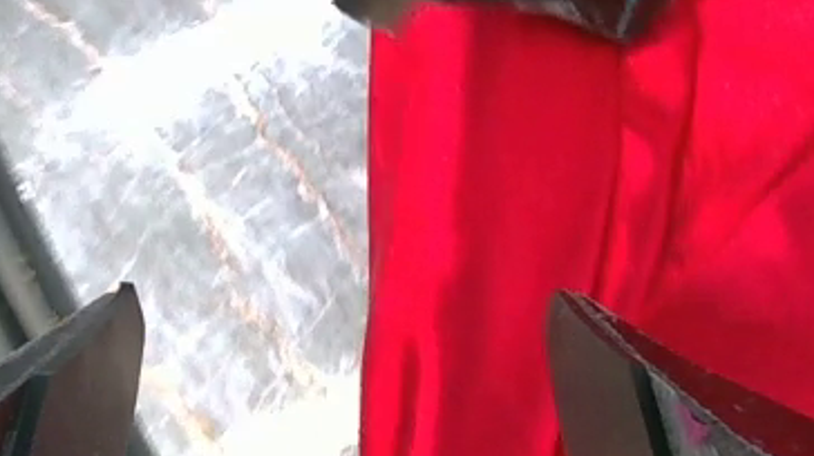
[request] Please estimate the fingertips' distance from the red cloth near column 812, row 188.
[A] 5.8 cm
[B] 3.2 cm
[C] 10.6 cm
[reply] [C] 10.6 cm
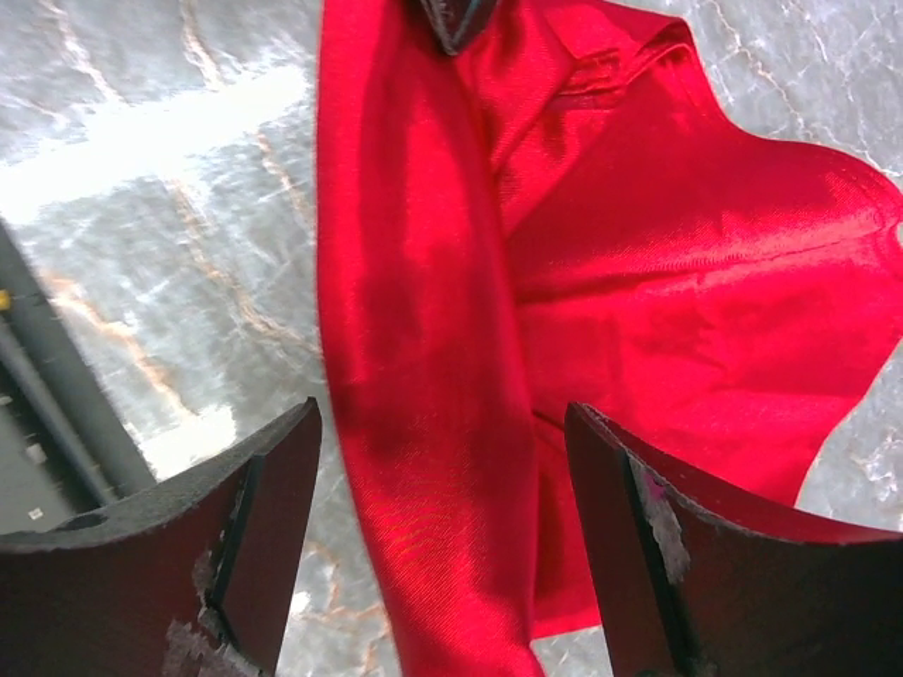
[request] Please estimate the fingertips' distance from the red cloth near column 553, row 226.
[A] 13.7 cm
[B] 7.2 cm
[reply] [B] 7.2 cm
